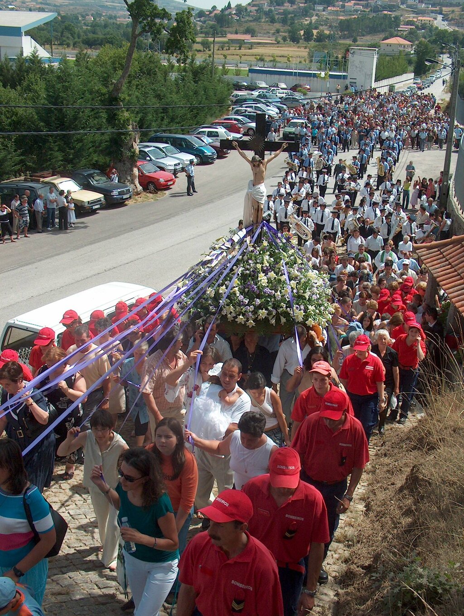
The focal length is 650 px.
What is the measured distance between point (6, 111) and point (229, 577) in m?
25.8

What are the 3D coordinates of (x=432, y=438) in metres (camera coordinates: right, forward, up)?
(2.15, 7.02, -1.40)

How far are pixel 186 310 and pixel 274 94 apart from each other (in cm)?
5339

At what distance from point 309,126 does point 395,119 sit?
7.90 meters

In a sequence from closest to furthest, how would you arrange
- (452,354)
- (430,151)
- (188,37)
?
(452,354) → (188,37) → (430,151)

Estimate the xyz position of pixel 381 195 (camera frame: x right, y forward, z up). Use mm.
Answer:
(4914, 21484, 3687)

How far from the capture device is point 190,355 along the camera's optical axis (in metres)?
6.81

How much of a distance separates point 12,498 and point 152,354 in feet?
10.1

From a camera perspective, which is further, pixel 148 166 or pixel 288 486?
pixel 148 166

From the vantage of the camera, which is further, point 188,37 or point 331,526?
point 188,37

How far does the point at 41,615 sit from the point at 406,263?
1110 cm

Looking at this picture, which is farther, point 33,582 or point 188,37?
point 188,37

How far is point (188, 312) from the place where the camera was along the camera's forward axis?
26.4 ft

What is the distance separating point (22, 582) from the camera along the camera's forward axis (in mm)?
4273

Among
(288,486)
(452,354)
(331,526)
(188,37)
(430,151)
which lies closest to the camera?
(288,486)

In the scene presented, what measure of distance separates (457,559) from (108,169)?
2443 centimetres

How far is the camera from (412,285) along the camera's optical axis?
467 inches

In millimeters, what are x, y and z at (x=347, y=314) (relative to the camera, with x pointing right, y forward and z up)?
(1792, 10133, -98)

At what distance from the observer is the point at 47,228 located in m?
23.0

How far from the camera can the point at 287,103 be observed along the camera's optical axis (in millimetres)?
54250

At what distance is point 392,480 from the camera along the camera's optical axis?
696 centimetres

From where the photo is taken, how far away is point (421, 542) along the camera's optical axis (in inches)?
205

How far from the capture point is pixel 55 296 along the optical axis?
16281 mm
